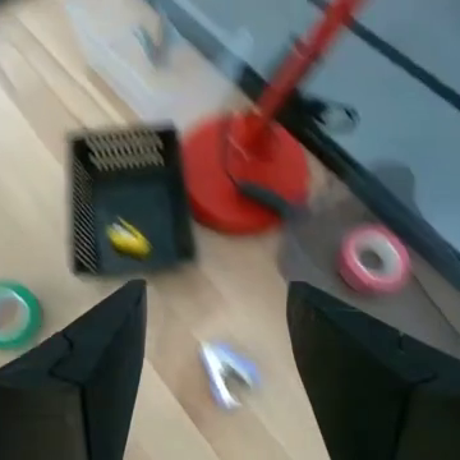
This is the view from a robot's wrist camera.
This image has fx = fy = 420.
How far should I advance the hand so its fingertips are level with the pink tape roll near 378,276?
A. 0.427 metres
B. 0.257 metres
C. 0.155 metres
B
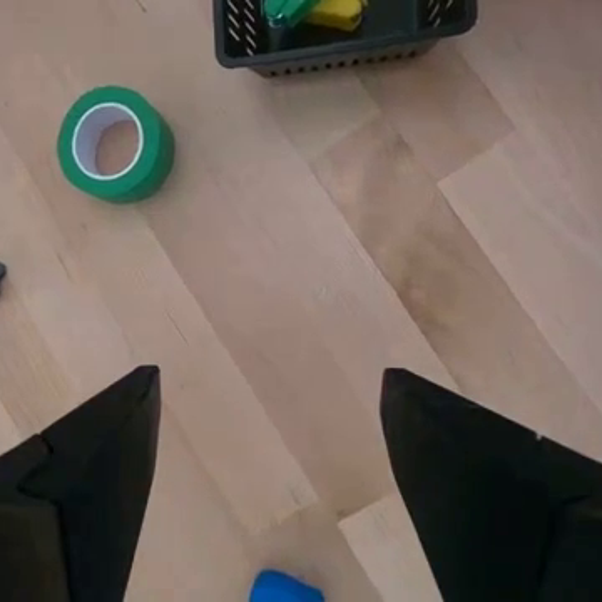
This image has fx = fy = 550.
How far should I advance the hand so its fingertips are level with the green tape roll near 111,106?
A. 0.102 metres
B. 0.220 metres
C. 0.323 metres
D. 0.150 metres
B
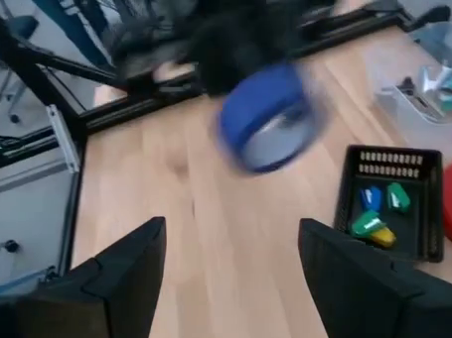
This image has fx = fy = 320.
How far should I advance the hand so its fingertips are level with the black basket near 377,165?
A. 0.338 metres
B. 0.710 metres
A
